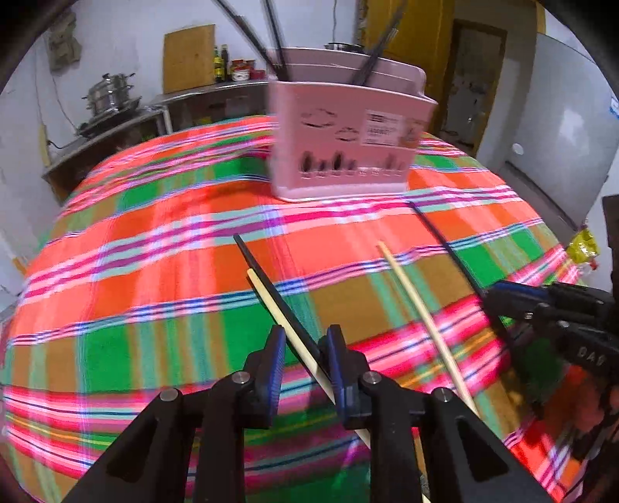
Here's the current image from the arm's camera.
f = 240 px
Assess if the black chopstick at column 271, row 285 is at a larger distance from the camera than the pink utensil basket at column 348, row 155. no
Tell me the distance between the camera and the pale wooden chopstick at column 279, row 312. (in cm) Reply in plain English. About 13.8 cm from the camera.
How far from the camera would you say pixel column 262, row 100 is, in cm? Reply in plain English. 118.0 cm or so.
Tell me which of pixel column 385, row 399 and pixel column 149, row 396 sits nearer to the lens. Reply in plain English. Pixel column 385, row 399, it seems.
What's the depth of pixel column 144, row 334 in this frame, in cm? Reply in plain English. 12.0 cm, roughly.
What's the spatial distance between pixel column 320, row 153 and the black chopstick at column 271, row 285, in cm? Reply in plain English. The distance is about 11.8 cm.
